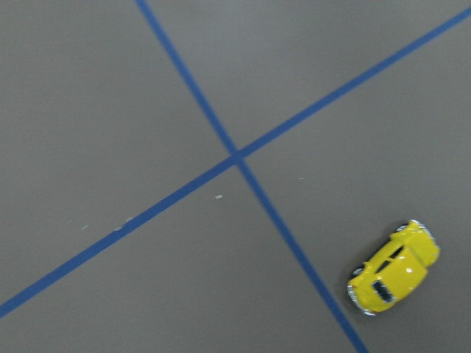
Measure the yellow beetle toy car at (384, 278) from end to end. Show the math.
True size ≈ 11.4 cm
Opposite edges: (357, 305), (430, 234)
Size in pixels = √((430 − 357)² + (305 − 234)²) = 102 px
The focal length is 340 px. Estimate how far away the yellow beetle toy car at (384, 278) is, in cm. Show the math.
Distance from the camera = focal length × true size / size in pixels = 340 × 11.4 / 102 = 38.0 cm
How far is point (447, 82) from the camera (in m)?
0.417
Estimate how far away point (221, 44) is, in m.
0.382
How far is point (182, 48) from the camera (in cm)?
37.5
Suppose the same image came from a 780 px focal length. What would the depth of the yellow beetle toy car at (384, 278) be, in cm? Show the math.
Distance from the camera = focal length × true size / size in pixels = 780 × 11.4 / 102 = 87.2 cm
